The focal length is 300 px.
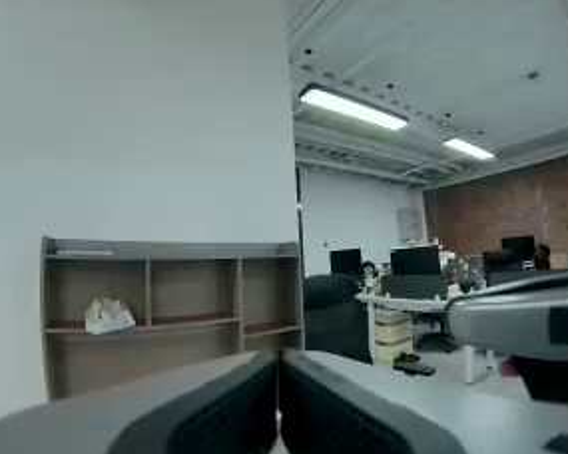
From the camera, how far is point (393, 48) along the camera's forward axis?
6.932 feet

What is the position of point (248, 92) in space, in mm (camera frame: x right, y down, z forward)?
(-161, -603, 1254)

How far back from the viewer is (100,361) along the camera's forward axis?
853 mm

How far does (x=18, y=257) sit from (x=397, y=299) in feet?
10.115

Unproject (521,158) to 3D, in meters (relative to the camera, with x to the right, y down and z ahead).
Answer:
(3.817, -1.051, 4.006)

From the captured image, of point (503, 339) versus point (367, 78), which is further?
point (367, 78)

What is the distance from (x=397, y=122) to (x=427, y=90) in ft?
2.193

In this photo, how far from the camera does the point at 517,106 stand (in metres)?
2.928

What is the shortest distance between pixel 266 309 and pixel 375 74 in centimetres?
237.3

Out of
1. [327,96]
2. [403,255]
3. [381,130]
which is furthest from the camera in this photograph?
[381,130]

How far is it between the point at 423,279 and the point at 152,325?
2639 millimetres

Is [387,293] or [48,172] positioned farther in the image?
[387,293]

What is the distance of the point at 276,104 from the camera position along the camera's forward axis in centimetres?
132.7

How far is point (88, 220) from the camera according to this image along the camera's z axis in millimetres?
884

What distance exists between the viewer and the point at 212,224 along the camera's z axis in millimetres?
1111

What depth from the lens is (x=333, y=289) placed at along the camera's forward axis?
1652 mm

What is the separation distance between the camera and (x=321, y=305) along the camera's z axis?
1.632 meters

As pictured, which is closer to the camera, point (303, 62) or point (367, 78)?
point (303, 62)

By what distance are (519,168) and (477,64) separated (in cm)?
283.2

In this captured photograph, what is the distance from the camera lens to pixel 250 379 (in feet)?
0.300

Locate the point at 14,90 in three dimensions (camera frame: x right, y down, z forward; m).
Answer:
(-0.937, -0.459, 0.763)

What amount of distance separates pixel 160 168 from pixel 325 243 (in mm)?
3211

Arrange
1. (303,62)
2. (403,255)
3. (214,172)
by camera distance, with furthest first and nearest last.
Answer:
(403,255)
(303,62)
(214,172)
